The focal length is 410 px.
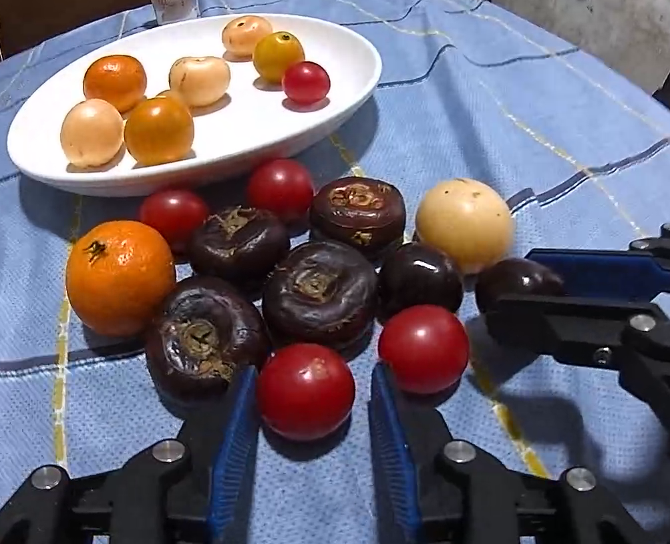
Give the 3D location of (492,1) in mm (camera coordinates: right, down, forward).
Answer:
(721, -1208, 1449)

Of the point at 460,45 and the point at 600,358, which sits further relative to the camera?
the point at 460,45

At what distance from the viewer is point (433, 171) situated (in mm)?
218

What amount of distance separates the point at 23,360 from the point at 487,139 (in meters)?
0.263

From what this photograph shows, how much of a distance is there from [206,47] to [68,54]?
26.5cm

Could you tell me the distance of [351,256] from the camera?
14.8cm

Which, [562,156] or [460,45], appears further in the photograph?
[460,45]

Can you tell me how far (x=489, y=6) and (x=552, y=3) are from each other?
121.8 centimetres

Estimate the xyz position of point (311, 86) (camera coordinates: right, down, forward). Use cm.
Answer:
(-1.3, -11.3, 23.3)

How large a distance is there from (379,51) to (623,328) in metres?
0.337

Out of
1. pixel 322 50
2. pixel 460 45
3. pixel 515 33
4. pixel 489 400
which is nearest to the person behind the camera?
pixel 489 400

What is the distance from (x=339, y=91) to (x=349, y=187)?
11.3 centimetres

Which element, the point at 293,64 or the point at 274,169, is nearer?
the point at 274,169

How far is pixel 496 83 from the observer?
12.02 inches

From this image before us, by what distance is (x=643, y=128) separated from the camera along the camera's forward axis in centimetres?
27.4

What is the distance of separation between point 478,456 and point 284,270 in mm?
94

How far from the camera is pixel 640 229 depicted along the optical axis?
195mm

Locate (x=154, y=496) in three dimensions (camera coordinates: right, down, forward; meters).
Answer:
(-0.032, 0.040, 0.060)

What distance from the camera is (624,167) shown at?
235 mm

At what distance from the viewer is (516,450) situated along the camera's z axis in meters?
0.119

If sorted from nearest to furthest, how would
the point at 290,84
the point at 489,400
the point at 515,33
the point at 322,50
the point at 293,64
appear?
the point at 489,400
the point at 290,84
the point at 293,64
the point at 322,50
the point at 515,33

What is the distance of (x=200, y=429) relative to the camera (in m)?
0.084

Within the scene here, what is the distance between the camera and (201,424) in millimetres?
86
